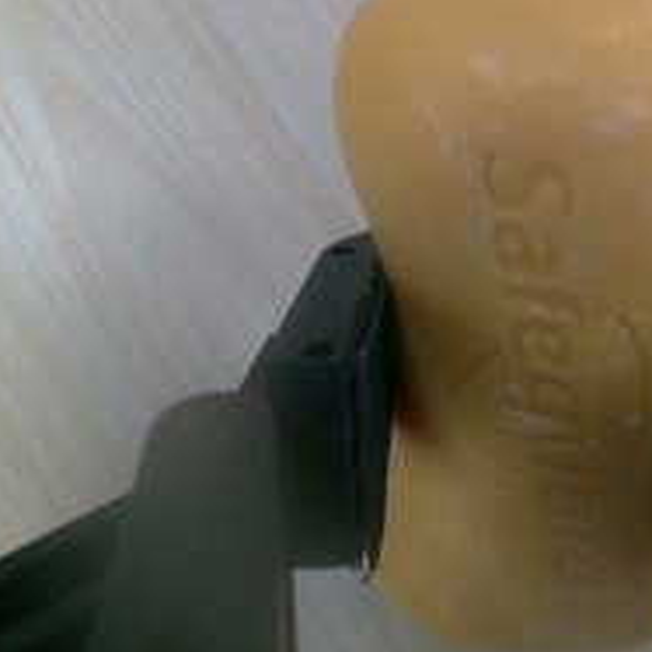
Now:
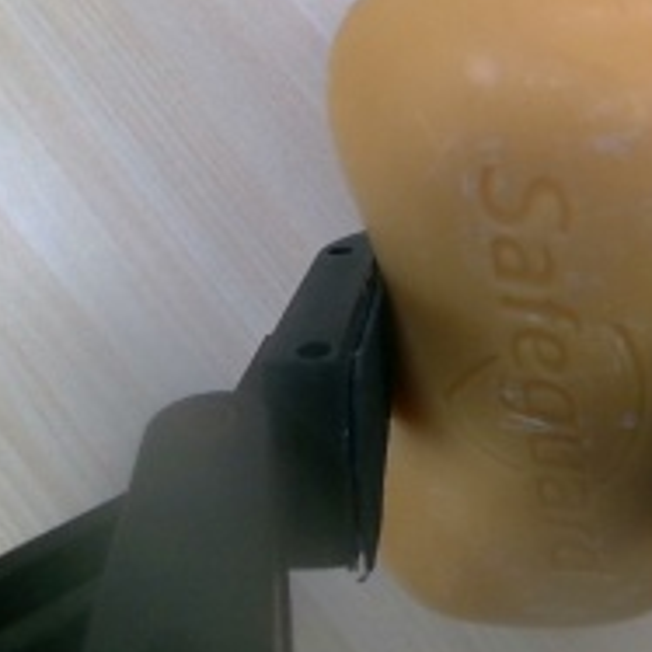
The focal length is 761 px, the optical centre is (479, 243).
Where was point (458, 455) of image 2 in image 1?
moved
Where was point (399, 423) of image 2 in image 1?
moved
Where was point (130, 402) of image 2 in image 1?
hidden
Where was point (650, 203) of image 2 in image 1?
moved
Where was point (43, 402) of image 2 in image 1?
hidden
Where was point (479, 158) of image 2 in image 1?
moved
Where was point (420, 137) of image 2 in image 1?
moved
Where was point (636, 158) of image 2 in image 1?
moved
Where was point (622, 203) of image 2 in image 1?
moved
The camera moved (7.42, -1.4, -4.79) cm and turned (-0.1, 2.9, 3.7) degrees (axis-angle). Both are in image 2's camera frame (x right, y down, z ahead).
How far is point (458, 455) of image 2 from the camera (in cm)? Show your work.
Match in image 1: it moved, so can't triangulate
Estimated depth ~ 9.0 cm
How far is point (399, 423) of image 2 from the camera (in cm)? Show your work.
Match in image 1: it moved, so can't triangulate
Estimated depth ~ 9.4 cm
